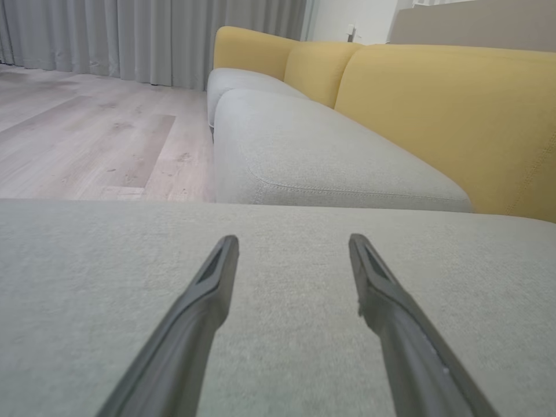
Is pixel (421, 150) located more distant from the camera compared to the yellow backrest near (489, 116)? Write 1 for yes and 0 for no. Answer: 1
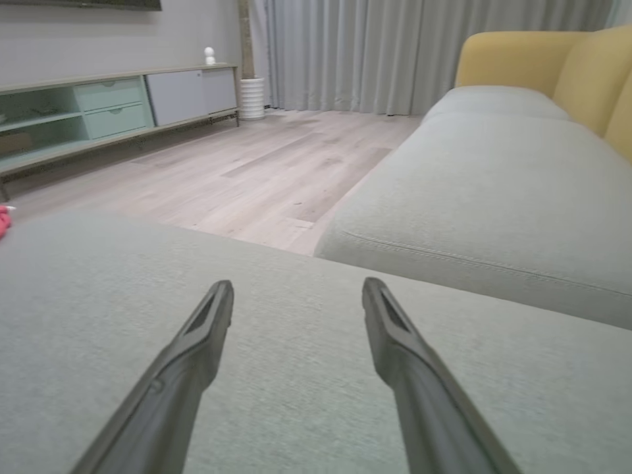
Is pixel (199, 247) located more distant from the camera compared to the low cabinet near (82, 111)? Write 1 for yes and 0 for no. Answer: 0
